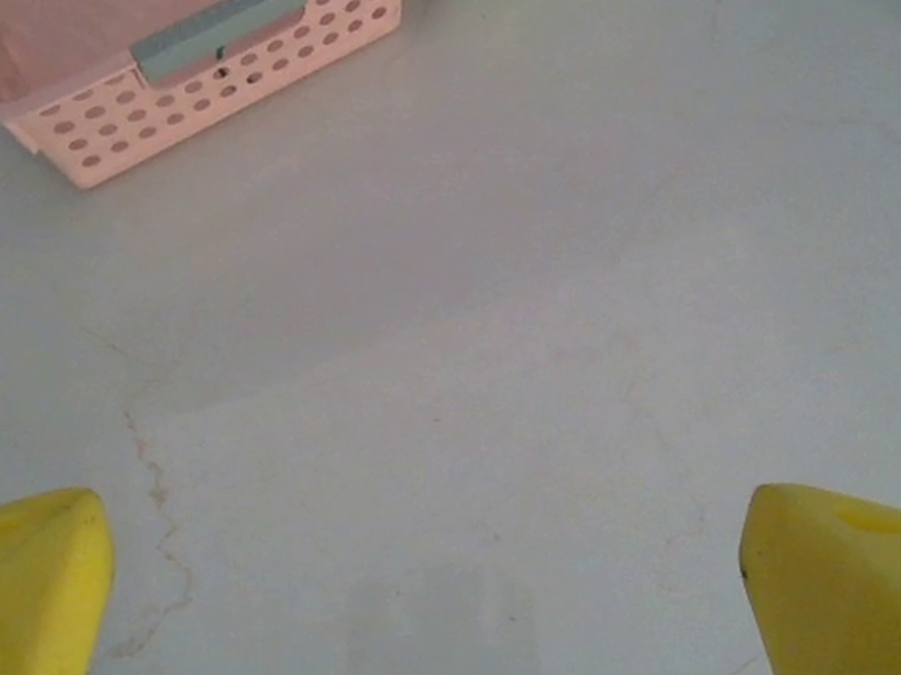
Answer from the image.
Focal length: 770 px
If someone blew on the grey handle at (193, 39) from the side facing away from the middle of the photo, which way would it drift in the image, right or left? right
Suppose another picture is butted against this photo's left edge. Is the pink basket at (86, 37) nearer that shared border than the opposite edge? yes
